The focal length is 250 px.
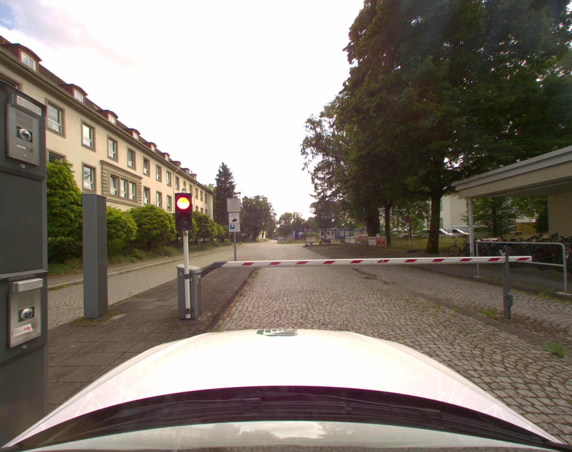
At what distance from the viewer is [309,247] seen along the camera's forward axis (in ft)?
122

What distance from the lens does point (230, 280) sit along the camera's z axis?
25.8ft

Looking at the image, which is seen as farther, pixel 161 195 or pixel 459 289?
pixel 161 195

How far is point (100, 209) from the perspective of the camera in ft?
47.3

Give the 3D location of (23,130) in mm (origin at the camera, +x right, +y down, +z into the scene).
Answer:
(-1476, -532, 1341)

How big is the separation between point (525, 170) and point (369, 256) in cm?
978

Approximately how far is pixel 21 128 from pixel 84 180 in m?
23.8

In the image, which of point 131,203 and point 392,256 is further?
point 131,203

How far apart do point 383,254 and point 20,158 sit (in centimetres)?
2035

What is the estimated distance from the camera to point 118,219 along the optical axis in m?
14.6

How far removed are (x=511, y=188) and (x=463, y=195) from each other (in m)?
2.36

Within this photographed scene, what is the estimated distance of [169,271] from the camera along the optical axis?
39.4 feet

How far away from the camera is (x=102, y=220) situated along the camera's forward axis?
46.0 feet

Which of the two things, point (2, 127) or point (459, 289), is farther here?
point (459, 289)

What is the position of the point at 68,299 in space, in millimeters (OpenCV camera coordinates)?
(-6184, 2051, 6681)

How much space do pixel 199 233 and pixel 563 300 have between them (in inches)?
1205

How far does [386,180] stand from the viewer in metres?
18.4

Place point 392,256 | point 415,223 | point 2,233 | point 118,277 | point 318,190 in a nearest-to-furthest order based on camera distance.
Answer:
point 2,233, point 118,277, point 392,256, point 415,223, point 318,190

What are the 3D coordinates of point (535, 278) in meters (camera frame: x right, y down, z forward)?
(7.29, 1.54, 7.65)

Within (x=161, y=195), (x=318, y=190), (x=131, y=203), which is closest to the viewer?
(x=131, y=203)

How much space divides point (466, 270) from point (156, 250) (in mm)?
22412

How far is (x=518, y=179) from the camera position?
9.54m

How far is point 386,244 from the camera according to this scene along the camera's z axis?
84.0ft
